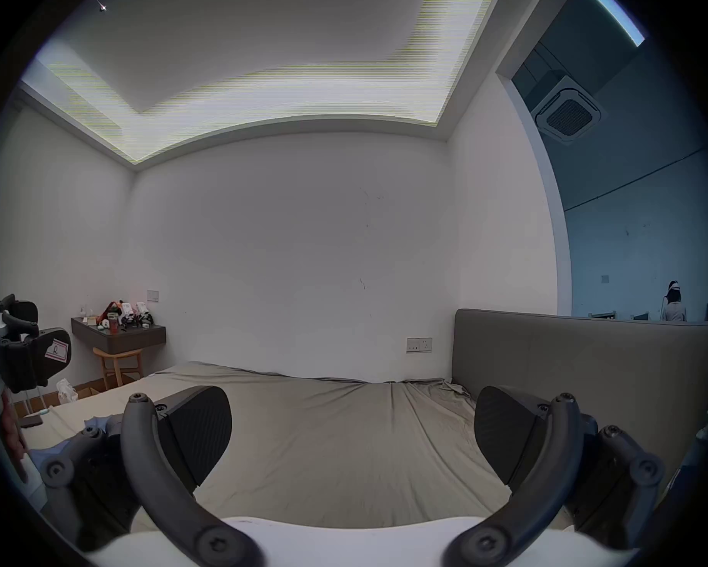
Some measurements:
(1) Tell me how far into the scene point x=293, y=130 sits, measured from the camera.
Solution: 1.47 m
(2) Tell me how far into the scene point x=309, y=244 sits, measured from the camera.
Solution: 1.44 m
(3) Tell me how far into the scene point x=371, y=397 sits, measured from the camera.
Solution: 1.13 m
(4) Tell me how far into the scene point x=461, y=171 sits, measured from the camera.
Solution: 1.37 m
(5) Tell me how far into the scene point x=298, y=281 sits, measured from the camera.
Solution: 1.43 m
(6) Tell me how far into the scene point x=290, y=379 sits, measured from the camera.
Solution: 1.33 m
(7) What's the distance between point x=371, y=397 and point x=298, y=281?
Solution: 0.86 m
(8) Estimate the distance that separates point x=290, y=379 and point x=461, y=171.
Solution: 1.92 m
